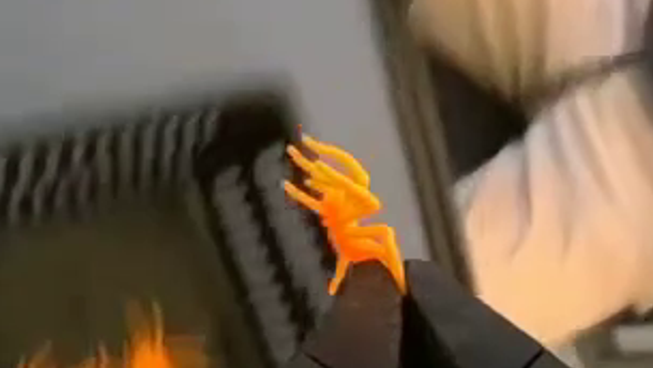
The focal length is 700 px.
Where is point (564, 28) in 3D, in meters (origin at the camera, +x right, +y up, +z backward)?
(0.263, 0.172, -0.771)

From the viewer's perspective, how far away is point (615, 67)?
0.77m

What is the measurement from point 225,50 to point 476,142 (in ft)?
1.87

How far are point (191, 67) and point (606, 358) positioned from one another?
0.99m

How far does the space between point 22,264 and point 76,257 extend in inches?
0.62

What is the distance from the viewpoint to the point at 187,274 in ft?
0.75

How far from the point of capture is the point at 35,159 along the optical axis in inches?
6.83

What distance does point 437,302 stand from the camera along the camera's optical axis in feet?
0.28

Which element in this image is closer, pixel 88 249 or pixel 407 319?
pixel 407 319

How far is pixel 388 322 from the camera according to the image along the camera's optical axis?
3.19 inches

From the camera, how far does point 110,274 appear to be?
0.705 feet

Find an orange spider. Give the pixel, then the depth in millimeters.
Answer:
(341, 210), 115 millimeters

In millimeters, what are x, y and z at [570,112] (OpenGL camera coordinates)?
(260, 77, -746)

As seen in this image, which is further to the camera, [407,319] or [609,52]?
[609,52]

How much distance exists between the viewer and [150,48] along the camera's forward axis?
0.801 feet

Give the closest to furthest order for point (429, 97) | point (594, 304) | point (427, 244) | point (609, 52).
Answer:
point (427, 244)
point (429, 97)
point (594, 304)
point (609, 52)

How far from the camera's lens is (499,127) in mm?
828

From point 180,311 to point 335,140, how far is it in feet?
0.32
